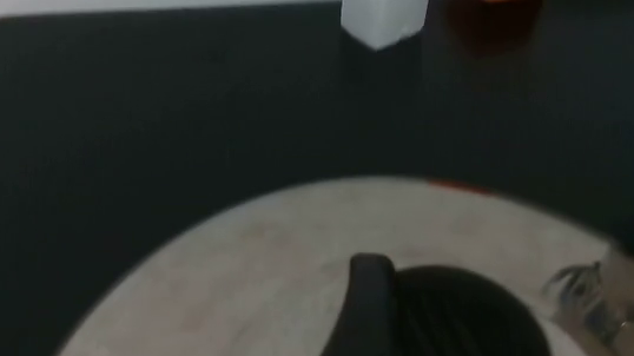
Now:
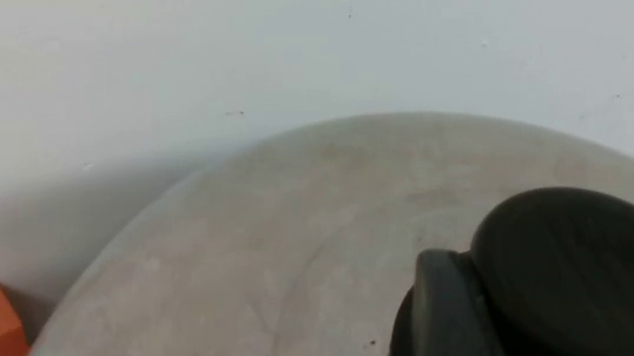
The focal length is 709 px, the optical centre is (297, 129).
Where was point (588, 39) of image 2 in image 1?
out of view
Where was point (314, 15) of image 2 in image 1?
out of view
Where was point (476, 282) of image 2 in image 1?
on the gripper
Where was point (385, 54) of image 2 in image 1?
out of view
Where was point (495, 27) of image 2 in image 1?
out of view
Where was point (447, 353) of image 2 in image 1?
on the gripper
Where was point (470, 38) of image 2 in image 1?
out of view
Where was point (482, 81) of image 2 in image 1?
out of view
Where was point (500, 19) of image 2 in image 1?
out of view
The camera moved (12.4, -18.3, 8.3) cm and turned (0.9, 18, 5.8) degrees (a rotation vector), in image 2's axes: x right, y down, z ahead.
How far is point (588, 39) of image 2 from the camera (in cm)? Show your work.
In image 1: out of view, so can't triangulate
Estimated depth ≈ 40.4 cm
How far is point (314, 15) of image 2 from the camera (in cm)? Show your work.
In image 1: out of view, so can't triangulate
Estimated depth ≈ 31.6 cm
